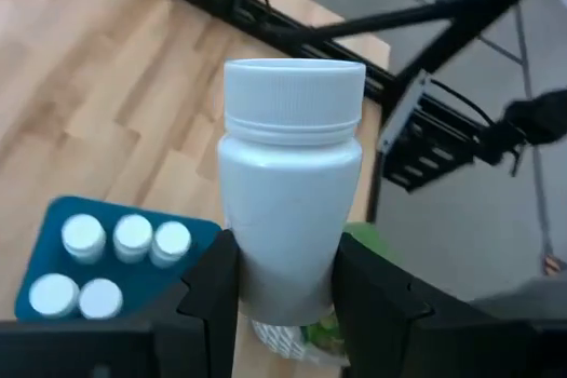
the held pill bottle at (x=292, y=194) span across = 0.033m
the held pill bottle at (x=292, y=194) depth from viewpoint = 0.080m
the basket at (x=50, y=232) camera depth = 0.358m
